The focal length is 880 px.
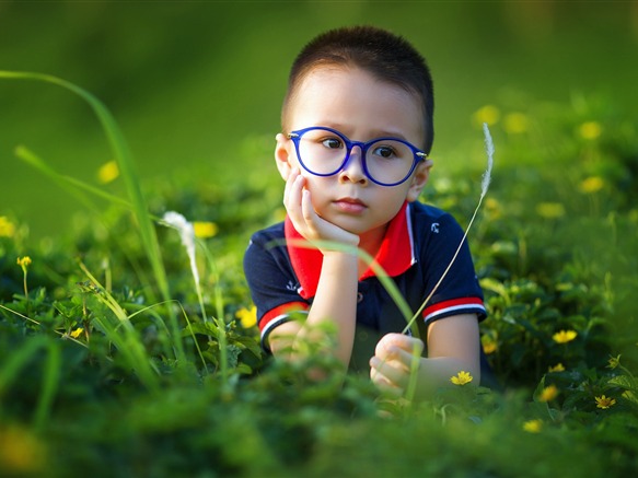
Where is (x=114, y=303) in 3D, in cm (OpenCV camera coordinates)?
(-45, 14, 195)

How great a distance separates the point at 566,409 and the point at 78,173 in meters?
4.59

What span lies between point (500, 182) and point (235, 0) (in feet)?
20.1

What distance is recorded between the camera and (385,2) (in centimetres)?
965

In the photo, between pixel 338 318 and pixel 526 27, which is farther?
pixel 526 27

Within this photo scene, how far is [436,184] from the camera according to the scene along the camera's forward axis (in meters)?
3.31

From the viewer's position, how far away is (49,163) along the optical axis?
20.0 ft

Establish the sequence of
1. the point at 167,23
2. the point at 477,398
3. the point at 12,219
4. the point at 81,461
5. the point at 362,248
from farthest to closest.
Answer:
1. the point at 167,23
2. the point at 12,219
3. the point at 362,248
4. the point at 477,398
5. the point at 81,461

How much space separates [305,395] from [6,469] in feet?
1.77

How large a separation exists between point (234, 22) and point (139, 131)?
259 centimetres

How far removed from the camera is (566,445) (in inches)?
57.3

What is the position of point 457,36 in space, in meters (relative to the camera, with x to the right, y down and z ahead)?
(1.38, -2.01, 8.74)

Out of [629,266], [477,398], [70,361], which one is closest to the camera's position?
[70,361]

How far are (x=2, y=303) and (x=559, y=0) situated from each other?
831 centimetres

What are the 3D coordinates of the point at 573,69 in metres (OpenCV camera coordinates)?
(2.27, -1.51, 7.80)

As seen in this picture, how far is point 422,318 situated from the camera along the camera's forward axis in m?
2.36

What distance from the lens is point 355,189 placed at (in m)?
2.16

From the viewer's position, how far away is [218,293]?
178 centimetres

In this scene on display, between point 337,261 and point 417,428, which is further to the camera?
point 337,261

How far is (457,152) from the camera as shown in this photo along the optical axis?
17.0 feet

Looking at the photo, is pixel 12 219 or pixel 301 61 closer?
pixel 301 61

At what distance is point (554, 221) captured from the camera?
3.80 m

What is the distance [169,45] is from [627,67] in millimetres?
4177
